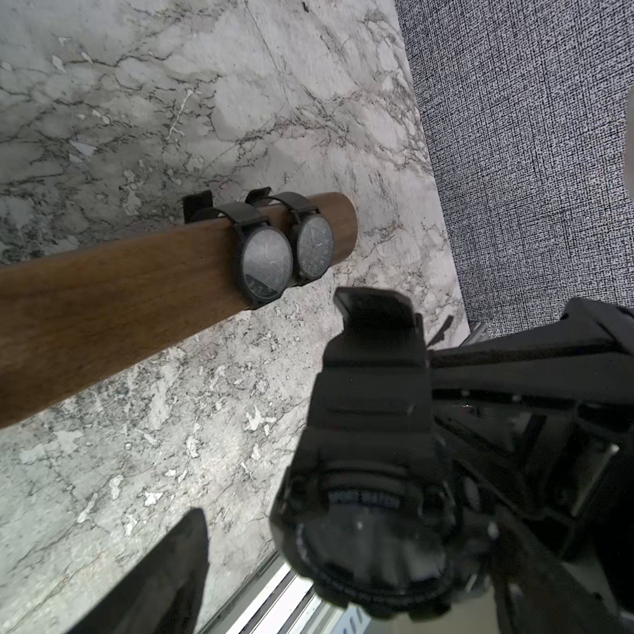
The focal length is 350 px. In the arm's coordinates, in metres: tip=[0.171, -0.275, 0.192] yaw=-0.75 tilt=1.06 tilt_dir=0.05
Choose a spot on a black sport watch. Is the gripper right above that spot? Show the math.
Black sport watch: at (372, 527)
Spot straight below the gripper: (341, 523)
Gap right in the picture ≈ -0.013 m, ignoring height (the point only appears right of the landing spot because of the viewpoint)
Gap up in the picture ≈ 0.007 m
Picture right, in the arm's axes = (cos(yaw), sin(yaw)) = (cos(-0.75), sin(-0.75)) = (0.732, -0.682)
Picture up, in the arm's axes = (-sin(yaw), cos(yaw)) = (0.682, 0.732)
Move = gap right × picture right + gap up × picture up = -0.013 × (0.732, -0.682) + 0.007 × (0.682, 0.732) = (-0.005, 0.014) m
Target = tip + move = (0.171, -0.275) + (-0.005, 0.014) = (0.166, -0.261) m
Length of the move = √((-0.005)² + 0.014²) = 0.015 m
Lined up (within 0.02 m)? 0.015 < 0.02, so yes
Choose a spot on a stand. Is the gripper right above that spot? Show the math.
Stand: at (71, 318)
Spot straight below the gripper: (341, 523)
Gap right in the picture ≈ -0.044 m
Gap up in the picture ≈ 0.059 m
Picture right, in the arm's axes = (cos(yaw), sin(yaw)) = (cos(-0.75), sin(-0.75)) = (0.732, -0.682)
Picture up, in the arm's axes = (-sin(yaw), cos(yaw)) = (0.682, 0.732)
Move = gap right × picture right + gap up × picture up = -0.044 × (0.732, -0.682) + 0.059 × (0.682, 0.732) = (0.008, 0.073) m
Target = tip + move = (0.171, -0.275) + (0.008, 0.073) = (0.179, -0.202) m
Length of the move = √(0.008² + 0.073²) = 0.073 m
Lined up (within 0.02 m)? 0.073 ≥ 0.02, so no
